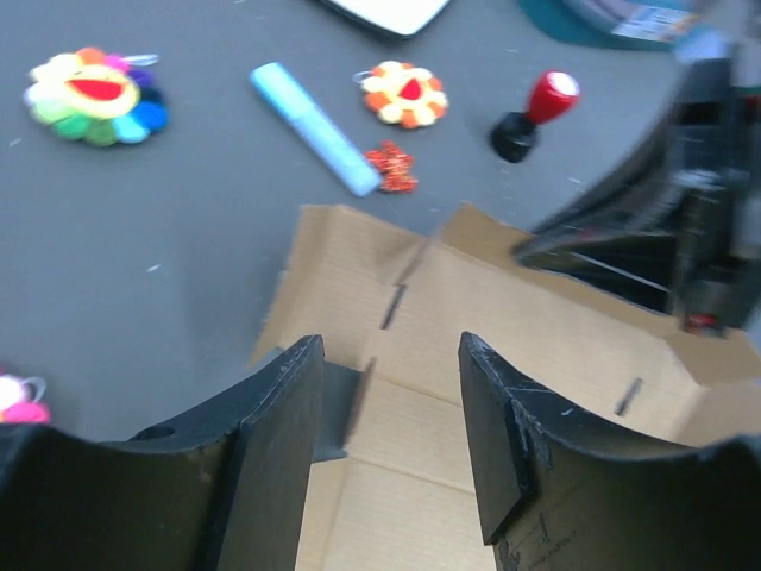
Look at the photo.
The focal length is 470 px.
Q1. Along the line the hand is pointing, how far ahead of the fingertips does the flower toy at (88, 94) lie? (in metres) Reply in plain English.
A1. The forward distance from the fingertips along the tool axis to the flower toy at (88, 94) is 0.174 m.

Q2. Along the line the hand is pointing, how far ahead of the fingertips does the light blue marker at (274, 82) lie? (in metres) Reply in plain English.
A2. The forward distance from the fingertips along the tool axis to the light blue marker at (274, 82) is 0.239 m.

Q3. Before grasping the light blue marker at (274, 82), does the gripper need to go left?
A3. yep

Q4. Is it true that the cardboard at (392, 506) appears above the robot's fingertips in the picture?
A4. Nope.

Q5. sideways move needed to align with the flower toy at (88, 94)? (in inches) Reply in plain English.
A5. To be in line with the flower toy at (88, 94), the fingertips should slide 6.9 in left.

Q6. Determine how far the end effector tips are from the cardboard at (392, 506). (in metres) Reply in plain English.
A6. The Euclidean distance from the gripper fingertips to the cardboard at (392, 506) is 0.148 m.

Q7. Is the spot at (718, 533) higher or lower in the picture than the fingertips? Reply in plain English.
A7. The spot at (718, 533) is lower in the picture.

